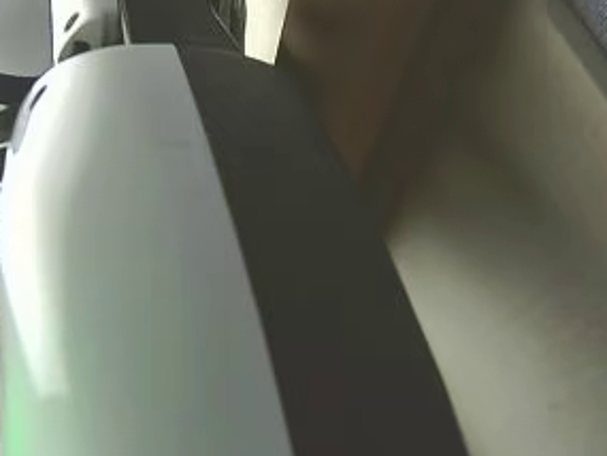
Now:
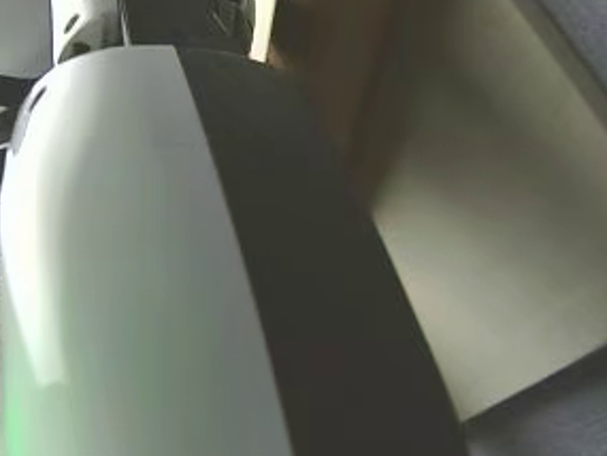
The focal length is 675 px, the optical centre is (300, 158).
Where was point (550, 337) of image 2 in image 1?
out of view
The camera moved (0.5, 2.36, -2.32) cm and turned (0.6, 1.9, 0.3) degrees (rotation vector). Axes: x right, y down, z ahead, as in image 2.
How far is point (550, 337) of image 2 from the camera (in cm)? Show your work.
Match in image 1: out of view, so can't triangulate
Depth ≈ 13.5 cm
